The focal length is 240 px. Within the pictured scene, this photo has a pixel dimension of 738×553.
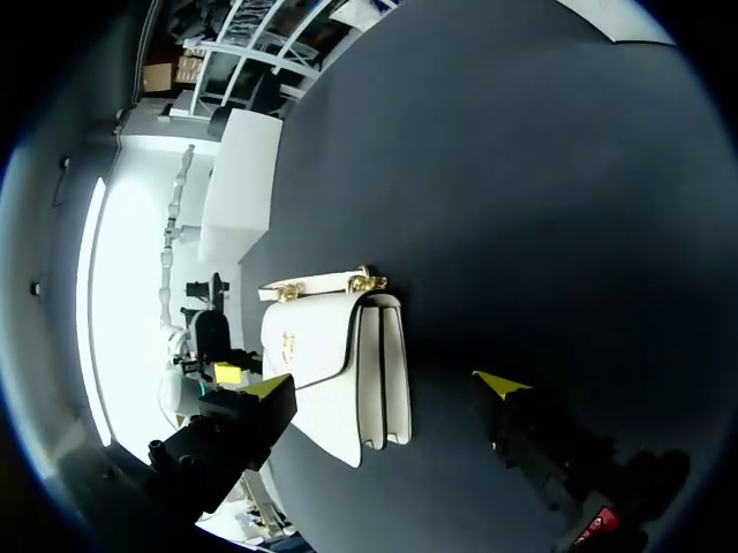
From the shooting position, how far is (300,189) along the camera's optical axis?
34.9cm

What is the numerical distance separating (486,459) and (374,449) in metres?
0.124

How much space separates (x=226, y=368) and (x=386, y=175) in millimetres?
286

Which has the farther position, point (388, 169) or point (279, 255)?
point (279, 255)

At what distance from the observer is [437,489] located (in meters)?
0.151

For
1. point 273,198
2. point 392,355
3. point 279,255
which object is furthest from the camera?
point 273,198

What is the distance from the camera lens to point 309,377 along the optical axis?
183 mm

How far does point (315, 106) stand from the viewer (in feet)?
1.151

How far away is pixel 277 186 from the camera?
0.438m

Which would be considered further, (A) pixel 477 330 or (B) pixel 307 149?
(B) pixel 307 149

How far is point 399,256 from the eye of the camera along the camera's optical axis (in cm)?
19.5

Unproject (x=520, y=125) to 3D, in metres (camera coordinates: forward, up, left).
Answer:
(0.117, 0.107, -0.093)

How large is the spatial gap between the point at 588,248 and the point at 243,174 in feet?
1.813

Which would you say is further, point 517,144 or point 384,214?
point 384,214

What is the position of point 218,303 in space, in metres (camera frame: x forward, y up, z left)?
(1.497, -0.132, 1.195)

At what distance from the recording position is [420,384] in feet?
0.575

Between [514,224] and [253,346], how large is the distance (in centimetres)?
59.8

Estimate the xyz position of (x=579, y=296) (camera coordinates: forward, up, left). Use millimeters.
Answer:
(99, -6, -106)

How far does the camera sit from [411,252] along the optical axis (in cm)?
18.7

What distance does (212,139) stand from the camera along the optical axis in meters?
2.155

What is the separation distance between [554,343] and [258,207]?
1.692ft

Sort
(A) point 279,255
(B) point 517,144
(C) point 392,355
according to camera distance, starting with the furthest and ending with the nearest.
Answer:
(A) point 279,255 → (C) point 392,355 → (B) point 517,144

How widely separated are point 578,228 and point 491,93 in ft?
0.396
